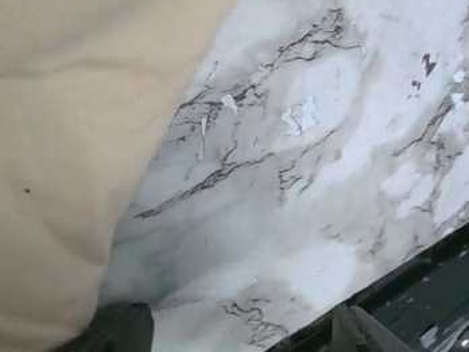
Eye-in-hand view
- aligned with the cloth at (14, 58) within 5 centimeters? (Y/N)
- N
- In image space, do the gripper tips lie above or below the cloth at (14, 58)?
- below
